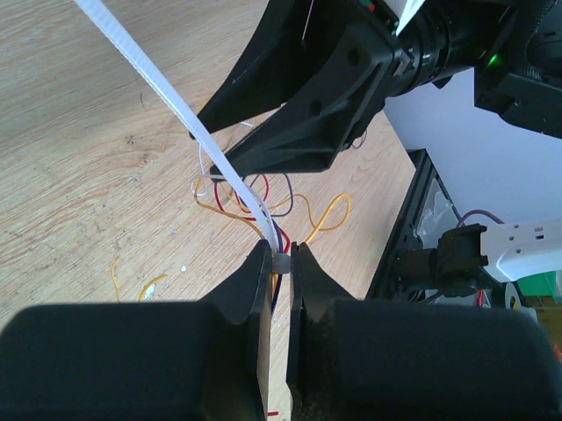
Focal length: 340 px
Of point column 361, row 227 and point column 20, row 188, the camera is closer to point column 20, row 188.
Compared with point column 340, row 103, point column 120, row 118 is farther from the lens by 120mm.
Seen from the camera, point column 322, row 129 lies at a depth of 220mm.
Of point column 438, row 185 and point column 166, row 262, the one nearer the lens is point column 166, row 262.
